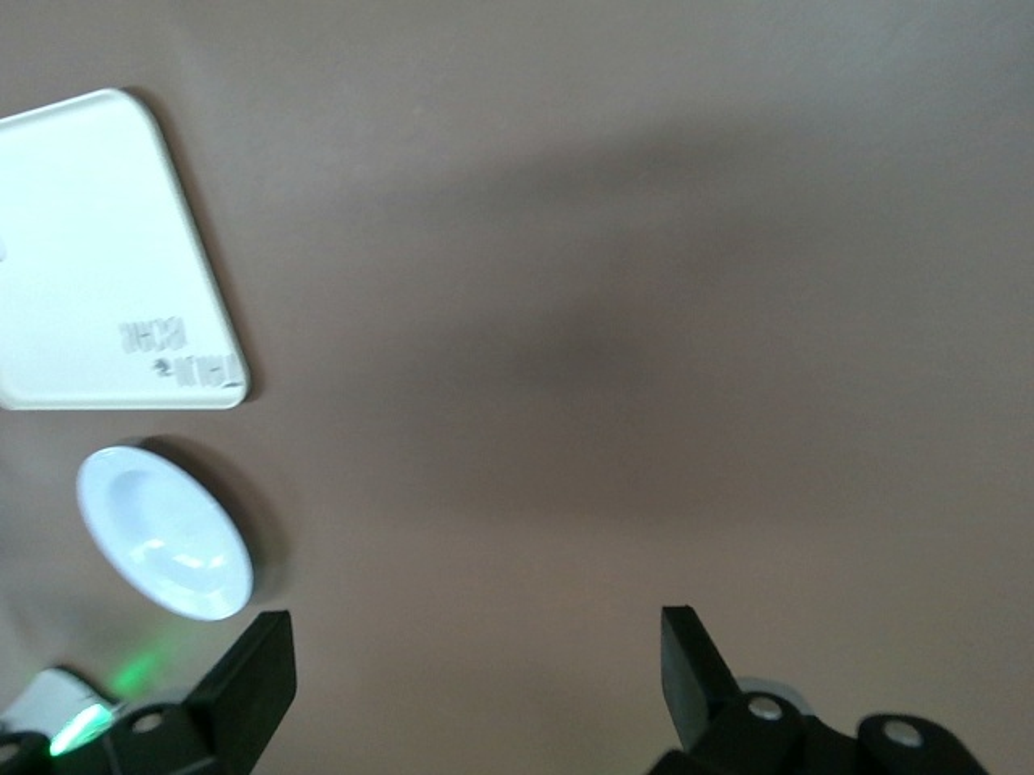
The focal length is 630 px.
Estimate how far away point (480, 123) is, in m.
0.390
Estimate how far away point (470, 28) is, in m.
0.368
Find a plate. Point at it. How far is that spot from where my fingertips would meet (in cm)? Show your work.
Where the fingertips would meet: at (479, 617), depth ≈ 16.4 cm
Plate: at (167, 535), depth ≈ 69.6 cm
Ahead = object depth - fingertip depth = 69.6 - 16.4 = 53.2 cm
Right of the fingertips ≈ -38.6 cm
Down from the fingertips ≈ 10.3 cm
Total distance = √(ahead² + right² + down²) = √(53.2² + (-38.6)² + 10.3²) = 66.5 cm
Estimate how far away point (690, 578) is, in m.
0.478
